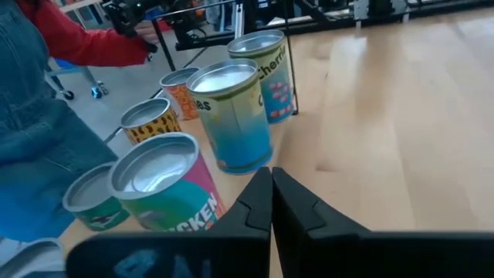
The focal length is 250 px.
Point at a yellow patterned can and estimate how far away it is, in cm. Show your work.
Location: (148, 120)
Edge pixels: (122, 127), (174, 112)
Size in pixels = √((174 - 122)² + (127 - 112)²) = 54 px
Real size ≈ 6.1 cm
Depth = focal length · real size / size in pixels = 250 · 6.1 / 54 = 28.2 cm
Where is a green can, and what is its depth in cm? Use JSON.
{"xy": [88, 201], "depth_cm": 24.5}
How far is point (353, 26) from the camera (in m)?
0.679
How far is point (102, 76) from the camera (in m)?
2.951
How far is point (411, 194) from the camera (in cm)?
25.2
